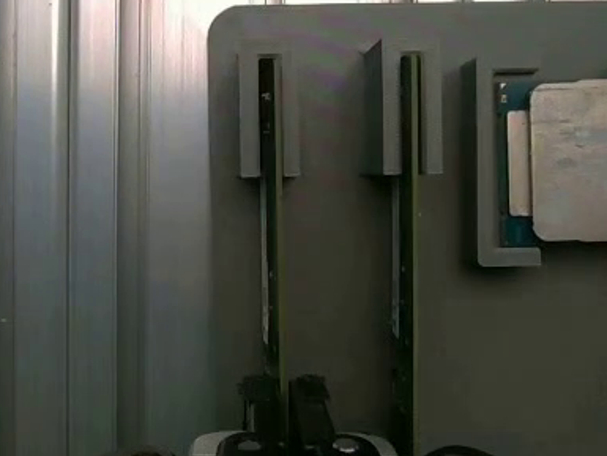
Prompt: Find the depth of the ram at (x=271, y=228). Tell me briefly.
Response: The scene depth at the ram at (x=271, y=228) is 168 mm.

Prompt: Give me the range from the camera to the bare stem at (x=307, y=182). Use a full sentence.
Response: This image doesn't seem to have a bare stem in it.

